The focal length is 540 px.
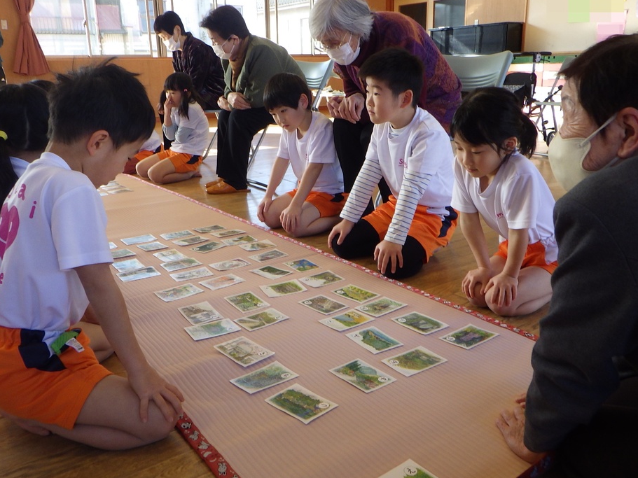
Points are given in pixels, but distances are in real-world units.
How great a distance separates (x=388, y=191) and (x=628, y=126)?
1.83m

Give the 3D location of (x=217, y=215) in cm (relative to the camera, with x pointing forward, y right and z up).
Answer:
(295, -56, 13)

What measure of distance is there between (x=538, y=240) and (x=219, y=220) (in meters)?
1.66

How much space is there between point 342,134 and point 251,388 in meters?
1.60

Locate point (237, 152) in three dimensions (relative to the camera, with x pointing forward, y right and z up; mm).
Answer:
(3508, -533, 565)

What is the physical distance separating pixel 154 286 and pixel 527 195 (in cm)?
131

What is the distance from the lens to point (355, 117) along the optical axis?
8.47 feet

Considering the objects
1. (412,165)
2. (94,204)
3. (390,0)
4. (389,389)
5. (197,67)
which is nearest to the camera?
(94,204)

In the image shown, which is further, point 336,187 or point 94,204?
point 336,187

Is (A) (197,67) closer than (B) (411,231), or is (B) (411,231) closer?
(B) (411,231)

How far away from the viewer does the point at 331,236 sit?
225 cm

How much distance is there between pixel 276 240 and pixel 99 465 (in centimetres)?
150

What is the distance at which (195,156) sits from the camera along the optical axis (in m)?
3.97

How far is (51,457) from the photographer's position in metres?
1.11

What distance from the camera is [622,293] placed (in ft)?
2.56

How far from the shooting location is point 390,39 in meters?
2.43

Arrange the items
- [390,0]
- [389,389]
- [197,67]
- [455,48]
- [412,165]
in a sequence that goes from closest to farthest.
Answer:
[389,389] < [412,165] < [197,67] < [455,48] < [390,0]

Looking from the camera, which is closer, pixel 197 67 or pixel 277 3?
pixel 197 67

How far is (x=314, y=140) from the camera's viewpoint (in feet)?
8.61

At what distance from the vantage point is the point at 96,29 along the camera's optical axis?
7870 mm

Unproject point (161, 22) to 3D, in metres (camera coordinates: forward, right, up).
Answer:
(4.06, -1.21, 1.66)

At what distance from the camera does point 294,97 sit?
8.30 feet

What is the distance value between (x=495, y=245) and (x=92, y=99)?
189cm
